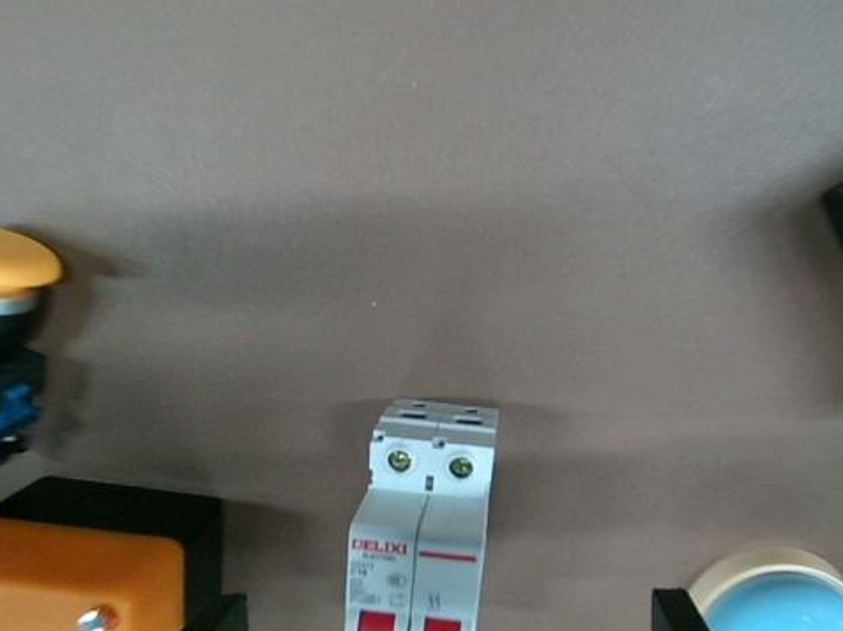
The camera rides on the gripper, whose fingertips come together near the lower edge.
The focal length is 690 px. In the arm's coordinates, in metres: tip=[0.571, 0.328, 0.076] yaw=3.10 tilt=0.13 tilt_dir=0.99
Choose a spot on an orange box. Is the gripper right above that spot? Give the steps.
Orange box: pixel (52, 608)
Going straight down, the gripper lands at: (457, 568)
Error right in the image ≈ -0.114 m
Error up in the image ≈ -0.014 m
Image right, in the arm's axes = (cos(yaw), sin(yaw)) = (cos(3.10), sin(3.10)) = (-0.999, 0.042)
Image up, in the arm's axes = (-sin(yaw), cos(yaw)) = (-0.042, -0.999)
Move = error right · image right + error up · image up = -0.114 · (-0.999, 0.042) + (-0.014) · (-0.042, -0.999) = (0.114, 0.009) m
Target = tip + move = (0.571, 0.328) + (0.114, 0.009) = (0.685, 0.337) m
Length of the move = √(0.114² + 0.009²) = 0.114 m
Lined up (within 0.02 m)? 0.114 ≥ 0.02, so no
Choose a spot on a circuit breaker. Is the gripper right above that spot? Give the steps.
Circuit breaker: pixel (423, 545)
Going straight down, the gripper lands at: (457, 568)
Error right in the image ≈ -0.009 m
Error up in the image ≈ 0.007 m
Image right, in the arm's axes = (cos(yaw), sin(yaw)) = (cos(3.10), sin(3.10)) = (-0.999, 0.042)
Image up, in the arm's axes = (-sin(yaw), cos(yaw)) = (-0.042, -0.999)
Move = error right · image right + error up · image up = -0.009 · (-0.999, 0.042) + 0.007 · (-0.042, -0.999) = (0.009, -0.007) m
Target = tip + move = (0.571, 0.328) + (0.009, -0.007) = (0.580, 0.321) m
Length of the move = √(0.009² + (-0.007)²) = 0.011 m
Lined up (within 0.02 m)? 0.011 < 0.02, so yes
